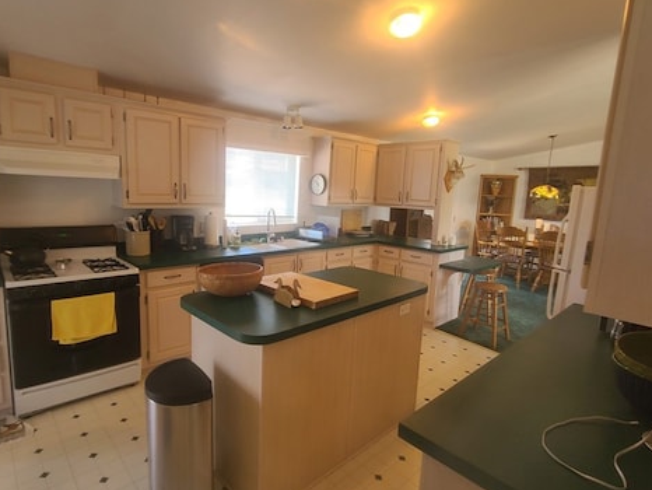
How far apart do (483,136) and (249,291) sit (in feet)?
17.1

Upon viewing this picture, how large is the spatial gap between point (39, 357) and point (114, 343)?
43cm

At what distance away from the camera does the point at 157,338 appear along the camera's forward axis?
2.72 m

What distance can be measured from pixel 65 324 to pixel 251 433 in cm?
152

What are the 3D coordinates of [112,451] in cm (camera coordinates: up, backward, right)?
(-121, -196, -126)

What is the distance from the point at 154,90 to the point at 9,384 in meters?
2.46

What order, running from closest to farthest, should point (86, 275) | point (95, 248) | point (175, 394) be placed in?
1. point (175, 394)
2. point (86, 275)
3. point (95, 248)

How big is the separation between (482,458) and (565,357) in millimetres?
881

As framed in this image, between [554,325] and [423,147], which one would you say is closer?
[554,325]

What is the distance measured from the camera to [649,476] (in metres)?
0.90

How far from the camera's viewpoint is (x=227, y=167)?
381 cm

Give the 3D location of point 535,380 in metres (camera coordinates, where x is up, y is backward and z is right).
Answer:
(-0.49, -1.34, 0.75)

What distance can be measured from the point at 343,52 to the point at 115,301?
2.42 meters

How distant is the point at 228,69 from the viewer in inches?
106

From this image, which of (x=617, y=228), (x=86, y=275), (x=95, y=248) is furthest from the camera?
(x=95, y=248)

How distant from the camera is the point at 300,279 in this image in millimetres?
2161

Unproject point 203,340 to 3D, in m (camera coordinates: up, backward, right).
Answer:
(-0.51, -1.81, -0.65)

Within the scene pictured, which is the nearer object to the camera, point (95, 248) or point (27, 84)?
point (27, 84)

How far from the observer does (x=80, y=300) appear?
7.29 feet

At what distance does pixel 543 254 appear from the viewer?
6.46 meters

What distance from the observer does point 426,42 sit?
2.56 metres

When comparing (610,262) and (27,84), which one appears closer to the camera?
(610,262)

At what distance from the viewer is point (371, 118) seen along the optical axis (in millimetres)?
4271
